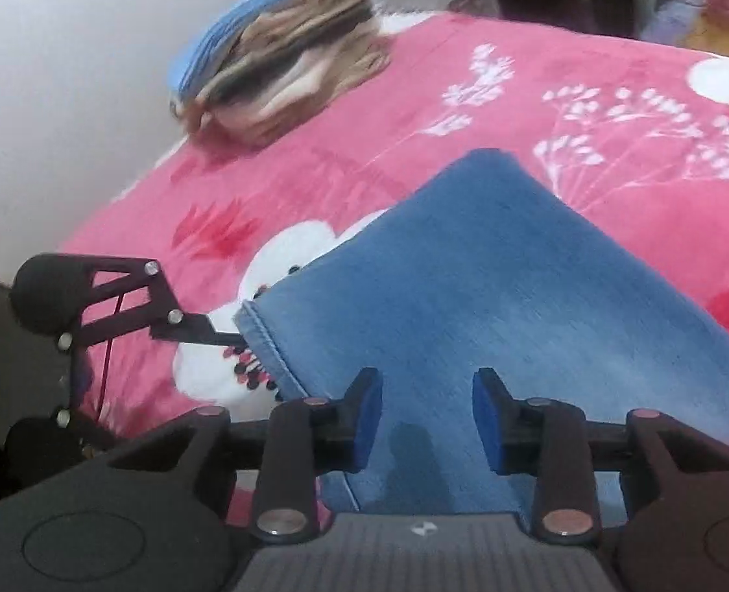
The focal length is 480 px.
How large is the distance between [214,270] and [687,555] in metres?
0.41

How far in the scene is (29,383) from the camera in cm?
18.5

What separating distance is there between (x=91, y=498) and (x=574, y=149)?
1.063 ft

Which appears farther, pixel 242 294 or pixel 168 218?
pixel 168 218

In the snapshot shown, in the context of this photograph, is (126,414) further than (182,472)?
Yes

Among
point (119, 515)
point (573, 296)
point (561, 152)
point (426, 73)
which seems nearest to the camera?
point (119, 515)

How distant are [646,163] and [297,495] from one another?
0.28 metres

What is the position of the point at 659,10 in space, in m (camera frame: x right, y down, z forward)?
(0.615, -0.620, 0.758)

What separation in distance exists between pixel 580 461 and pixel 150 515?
0.07 metres

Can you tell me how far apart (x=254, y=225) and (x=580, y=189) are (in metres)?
0.28

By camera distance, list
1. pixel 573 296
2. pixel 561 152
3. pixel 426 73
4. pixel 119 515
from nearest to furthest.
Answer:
pixel 119 515 < pixel 573 296 < pixel 561 152 < pixel 426 73

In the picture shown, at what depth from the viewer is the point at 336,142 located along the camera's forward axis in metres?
0.47

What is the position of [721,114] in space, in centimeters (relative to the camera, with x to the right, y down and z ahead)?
(23.8, -12.4, 24.4)

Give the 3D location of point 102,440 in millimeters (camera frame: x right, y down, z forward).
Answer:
(-122, 66, 192)

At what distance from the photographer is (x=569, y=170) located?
28.2 centimetres

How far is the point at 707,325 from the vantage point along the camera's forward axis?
160 mm

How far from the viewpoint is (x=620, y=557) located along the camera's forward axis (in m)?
0.05

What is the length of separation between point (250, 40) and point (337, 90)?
0.13m

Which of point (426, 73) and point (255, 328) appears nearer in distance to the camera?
point (255, 328)

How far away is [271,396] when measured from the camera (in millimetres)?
288

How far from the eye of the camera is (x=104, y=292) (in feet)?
0.67

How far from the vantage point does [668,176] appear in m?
0.24

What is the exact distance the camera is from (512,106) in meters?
0.37
